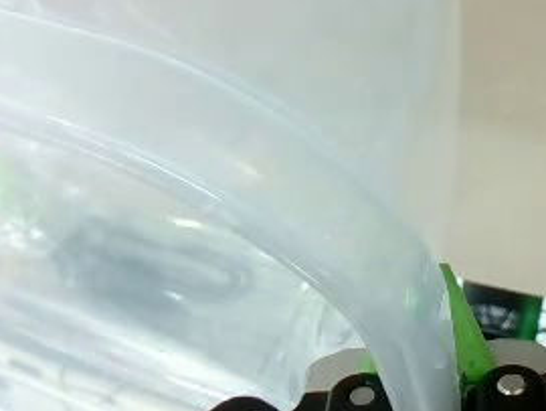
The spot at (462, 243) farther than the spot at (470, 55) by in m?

0.106 metres behind.

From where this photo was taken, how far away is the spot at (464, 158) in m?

It's roughly 0.372 metres from the lens.

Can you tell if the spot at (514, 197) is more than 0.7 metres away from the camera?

no

